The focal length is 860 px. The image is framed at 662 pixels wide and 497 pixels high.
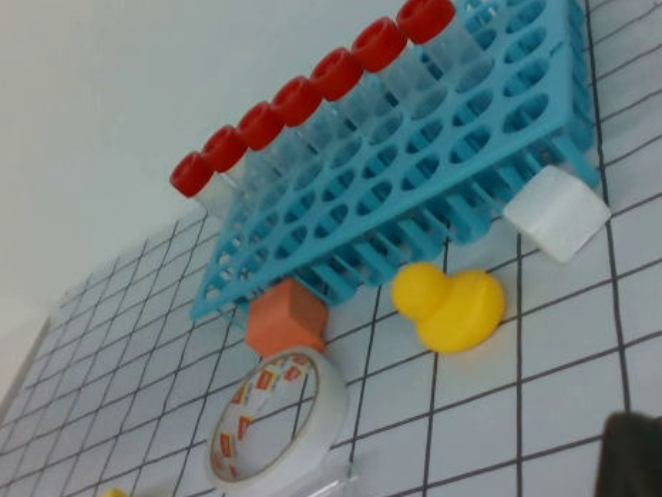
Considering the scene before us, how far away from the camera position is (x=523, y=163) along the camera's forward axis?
1.372 ft

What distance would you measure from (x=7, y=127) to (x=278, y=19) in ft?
0.90

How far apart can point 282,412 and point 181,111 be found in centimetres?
32.9

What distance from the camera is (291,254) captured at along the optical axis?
496 mm

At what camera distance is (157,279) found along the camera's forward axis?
717 millimetres

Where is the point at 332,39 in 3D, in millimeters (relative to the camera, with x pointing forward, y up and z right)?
(639, 156, 1)

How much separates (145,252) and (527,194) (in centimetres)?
45.3

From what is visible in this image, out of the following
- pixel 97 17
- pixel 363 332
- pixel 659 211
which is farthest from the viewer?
pixel 97 17

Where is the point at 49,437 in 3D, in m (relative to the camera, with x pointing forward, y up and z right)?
(0.668, -0.147, -0.219)

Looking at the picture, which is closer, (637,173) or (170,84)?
(637,173)

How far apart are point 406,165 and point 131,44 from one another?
0.31 metres

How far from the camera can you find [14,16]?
669mm

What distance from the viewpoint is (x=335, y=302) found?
49.6 centimetres

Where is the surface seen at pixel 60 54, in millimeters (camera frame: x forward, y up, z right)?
(687, 156, -217)

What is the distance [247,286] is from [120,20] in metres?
0.28

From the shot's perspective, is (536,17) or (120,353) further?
(120,353)

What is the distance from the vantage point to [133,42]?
0.67 meters

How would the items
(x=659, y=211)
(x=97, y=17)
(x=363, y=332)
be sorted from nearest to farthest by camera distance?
(x=659, y=211) < (x=363, y=332) < (x=97, y=17)

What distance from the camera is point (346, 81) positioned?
467 mm

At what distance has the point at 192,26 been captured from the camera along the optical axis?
650mm

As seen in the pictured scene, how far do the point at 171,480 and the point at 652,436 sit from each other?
0.44m

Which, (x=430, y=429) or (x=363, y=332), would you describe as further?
(x=363, y=332)

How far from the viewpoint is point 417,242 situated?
458 millimetres
